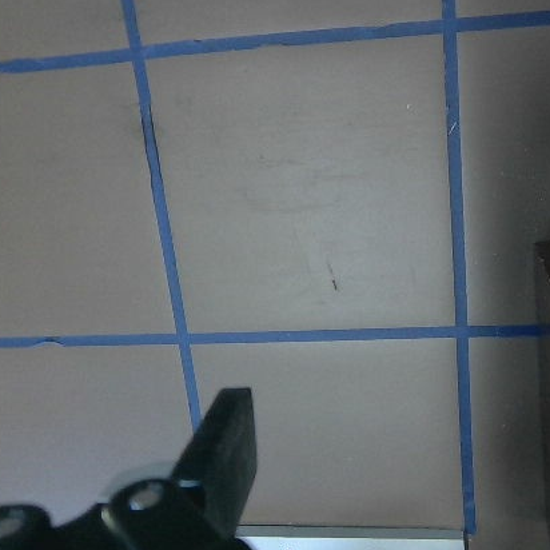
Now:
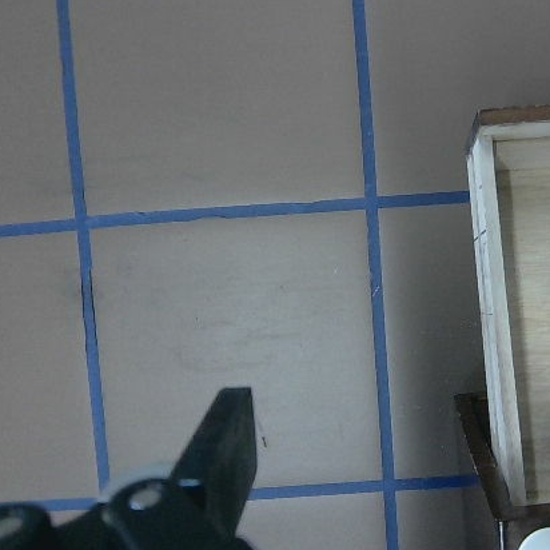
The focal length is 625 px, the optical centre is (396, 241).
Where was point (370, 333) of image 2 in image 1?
[445, 174]
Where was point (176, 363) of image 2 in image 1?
[243, 204]
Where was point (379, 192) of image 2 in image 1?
[459, 13]
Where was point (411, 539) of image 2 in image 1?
[484, 385]
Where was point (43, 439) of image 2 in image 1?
[117, 277]
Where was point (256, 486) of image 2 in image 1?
[328, 328]
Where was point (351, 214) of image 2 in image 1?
[426, 39]
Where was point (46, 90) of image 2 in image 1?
out of view
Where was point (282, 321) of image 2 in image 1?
[351, 160]
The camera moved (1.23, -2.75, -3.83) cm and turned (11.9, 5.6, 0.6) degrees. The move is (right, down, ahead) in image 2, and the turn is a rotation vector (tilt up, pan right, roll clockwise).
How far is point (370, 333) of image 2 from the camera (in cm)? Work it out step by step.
In image 1: (445, 174)
Lens distortion: small
With the camera's turn undone = (445, 174) rotated by (-11.9, -5.6, -0.6) degrees = (384, 304)
Disparity in y = 304 - 333 = -29 px
Pixels from centre = 304 - 241 = 63 px
Depth = (focal length * move down - pixels from centre * move ahead) / disparity = (625 * (-2.75) - 63 * (-3.83)) / (-29) = (-1718.75 - (-241.29)) / (-29) = -1477.46 / (-29) = 50.9 cm
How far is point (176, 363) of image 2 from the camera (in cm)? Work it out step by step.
In image 1: (243, 204)
Lens distortion: small
With the camera's turn undone = (243, 204) rotated by (-11.9, -5.6, -0.6) degrees = (175, 337)
Disparity in y = 337 - 363 = -26 px
Pixels from centre = 337 - 241 = 96 px
Depth = (focal length * move down - pixels from centre * move ahead) / disparity = (625 * (-2.75) - 96 * (-3.83)) / (-26) = (-1718.75 - (-367.68)) / (-26) = -1351.07 / (-26) = 52.0 cm
